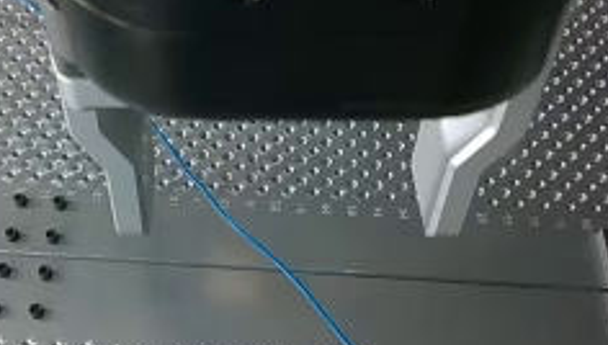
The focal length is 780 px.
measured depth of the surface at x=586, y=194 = 65 cm.
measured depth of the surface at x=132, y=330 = 54 cm.
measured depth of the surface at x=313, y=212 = 61 cm.
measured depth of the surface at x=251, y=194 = 61 cm.
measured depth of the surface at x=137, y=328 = 54 cm.
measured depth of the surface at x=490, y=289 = 59 cm.
